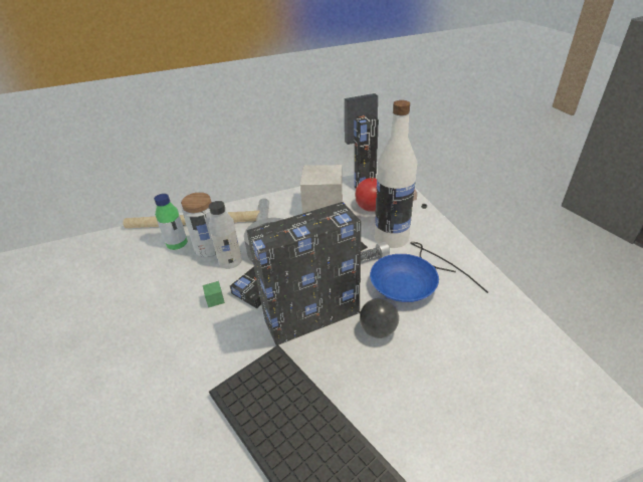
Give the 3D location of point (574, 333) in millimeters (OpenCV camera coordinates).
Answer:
(999, 367, 1638)

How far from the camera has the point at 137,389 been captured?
65.1 centimetres

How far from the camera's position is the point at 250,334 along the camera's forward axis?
0.724 meters

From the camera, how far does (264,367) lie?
65.2 cm

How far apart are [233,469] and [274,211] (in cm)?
60.0

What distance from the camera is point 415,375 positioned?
647mm

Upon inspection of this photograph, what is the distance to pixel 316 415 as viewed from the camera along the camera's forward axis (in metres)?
0.589

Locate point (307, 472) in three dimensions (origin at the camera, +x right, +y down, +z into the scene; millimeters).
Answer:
(-17, 294, 527)

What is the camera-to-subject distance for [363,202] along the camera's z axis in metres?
0.961

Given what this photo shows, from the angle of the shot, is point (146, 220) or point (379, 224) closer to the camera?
point (379, 224)

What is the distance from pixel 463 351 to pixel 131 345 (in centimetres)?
56.3

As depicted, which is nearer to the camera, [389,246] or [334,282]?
[334,282]

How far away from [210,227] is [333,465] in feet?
1.559

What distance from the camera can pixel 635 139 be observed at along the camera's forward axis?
186.0cm

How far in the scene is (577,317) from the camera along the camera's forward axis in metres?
1.699

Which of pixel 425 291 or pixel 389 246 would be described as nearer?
pixel 425 291

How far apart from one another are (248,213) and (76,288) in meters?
0.386
